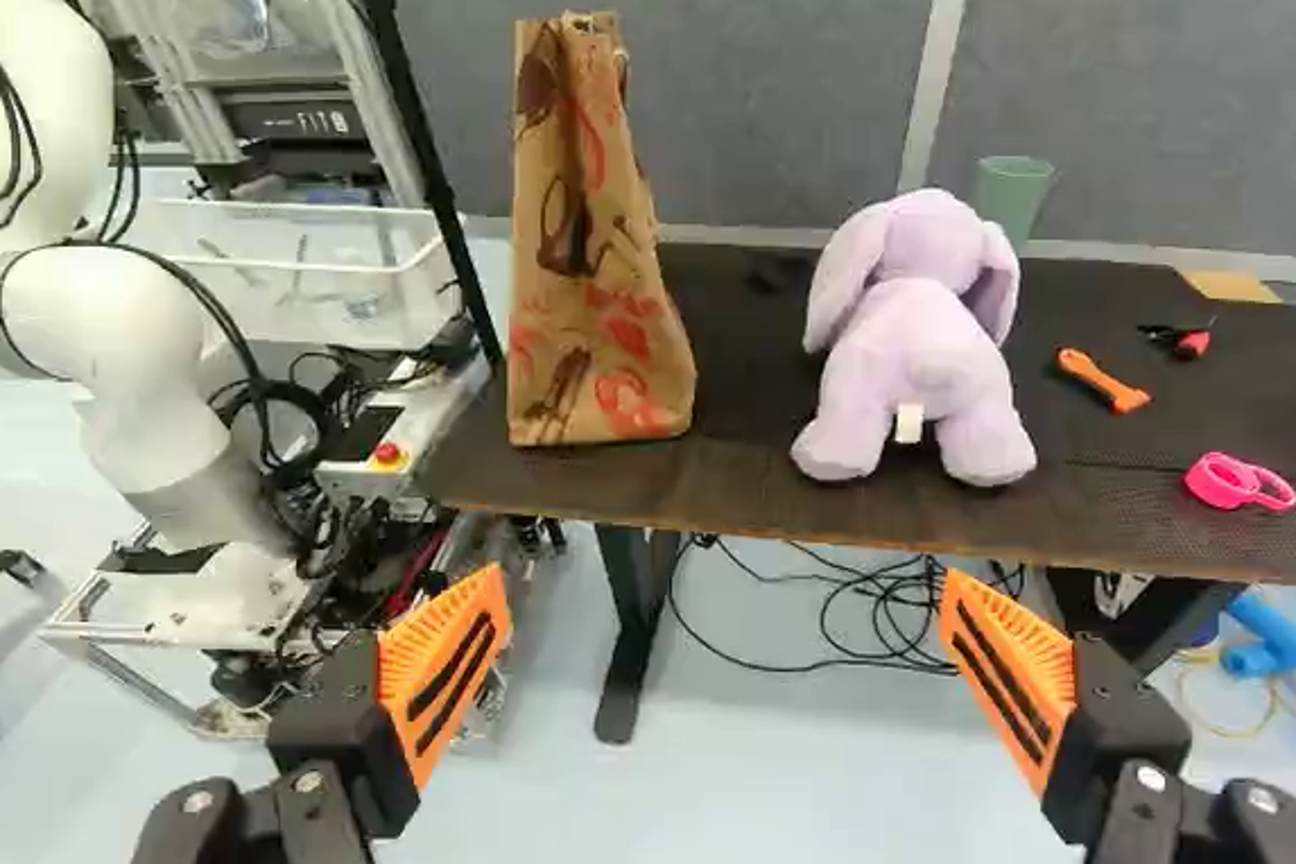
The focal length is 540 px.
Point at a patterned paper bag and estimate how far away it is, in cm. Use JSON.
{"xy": [595, 315], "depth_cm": 46.2}
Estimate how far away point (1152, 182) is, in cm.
74.7
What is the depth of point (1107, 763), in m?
0.110
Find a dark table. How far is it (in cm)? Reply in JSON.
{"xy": [772, 500], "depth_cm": 48.4}
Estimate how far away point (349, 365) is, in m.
0.836
